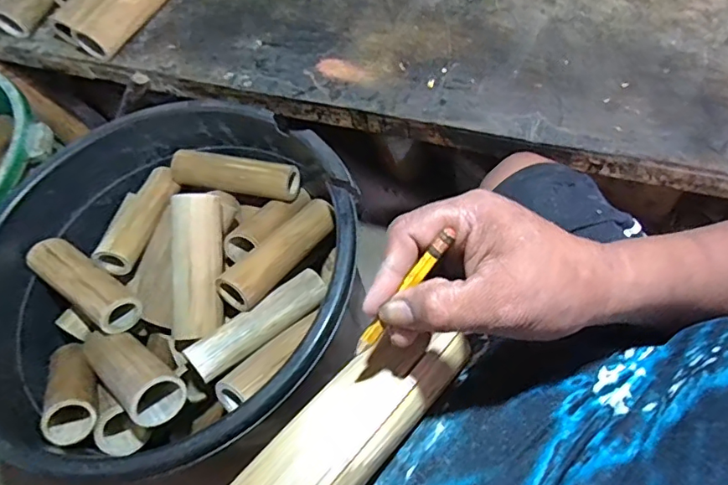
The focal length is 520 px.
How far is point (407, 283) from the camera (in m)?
0.257
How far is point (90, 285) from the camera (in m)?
0.658
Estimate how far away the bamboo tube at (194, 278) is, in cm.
65.2
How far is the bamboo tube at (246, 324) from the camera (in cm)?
63.4
